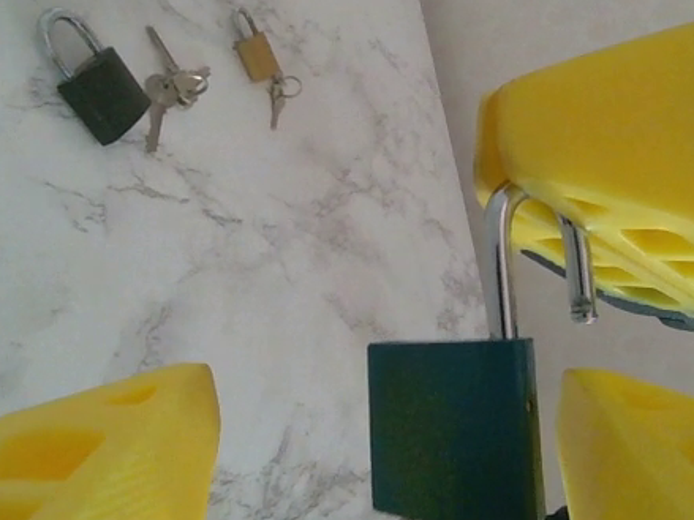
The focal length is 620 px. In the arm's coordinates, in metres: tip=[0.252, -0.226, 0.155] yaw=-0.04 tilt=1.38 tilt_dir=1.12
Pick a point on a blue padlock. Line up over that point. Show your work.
Blue padlock: at (451, 430)
Going straight down, the gripper lands at: (388, 398)
Offset right in the picture ≈ -0.004 m
Offset up in the picture ≈ -0.007 m
Picture right, in the arm's axes = (cos(yaw), sin(yaw)) = (cos(-0.04), sin(-0.04)) = (0.999, -0.040)
Picture up, in the arm's axes = (-sin(yaw), cos(yaw)) = (0.040, 0.999)
Move = offset right · picture right + offset up · picture up = -0.004 · (0.999, -0.040) + (-0.007) · (0.040, 0.999) = (-0.004, -0.007) m
Target = tip + move = (0.252, -0.226) + (-0.004, -0.007) = (0.248, -0.233) m
Distance to move = √((-0.004)² + (-0.007)²) = 0.008 m
Lined up to begin with (within 0.02 m)? 0.008 < 0.02, so yes
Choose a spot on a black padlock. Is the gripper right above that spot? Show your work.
Black padlock: at (97, 90)
Going straight down, the gripper lands at: (388, 398)
Offset right in the picture ≈ 0.018 m (as if seen from straight overhead; perspective puts the point's pixel left of the landing spot)
Offset up in the picture ≈ 0.138 m
Picture right, in the arm's axes = (cos(yaw), sin(yaw)) = (cos(-0.04), sin(-0.04)) = (0.999, -0.040)
Picture up, in the arm's axes = (-sin(yaw), cos(yaw)) = (0.040, 0.999)
Move = offset right · picture right + offset up · picture up = 0.018 · (0.999, -0.040) + 0.138 · (0.040, 0.999) = (0.024, 0.137) m
Target = tip + move = (0.252, -0.226) + (0.024, 0.137) = (0.276, -0.089) m
Distance to move = √(0.024² + 0.137²) = 0.139 m
Lined up (within 0.02 m)? 0.139 ≥ 0.02, so no
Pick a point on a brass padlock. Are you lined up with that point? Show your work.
Brass padlock: at (255, 57)
Going straight down, the gripper lands at: (388, 398)
Offset right in the picture ≈ 0.101 m (as if seen from straight overhead; perspective puts the point's pixel left of the landing spot)
Offset up in the picture ≈ 0.241 m
Picture right, in the arm's axes = (cos(yaw), sin(yaw)) = (cos(-0.04), sin(-0.04)) = (0.999, -0.040)
Picture up, in the arm's axes = (-sin(yaw), cos(yaw)) = (0.040, 0.999)
Move = offset right · picture right + offset up · picture up = 0.101 · (0.999, -0.040) + 0.241 · (0.040, 0.999) = (0.111, 0.237) m
Target = tip + move = (0.252, -0.226) + (0.111, 0.237) = (0.363, 0.011) m
Distance to move = √(0.111² + 0.237²) = 0.262 m
Lined up (within 0.02 m)? 0.262 ≥ 0.02, so no
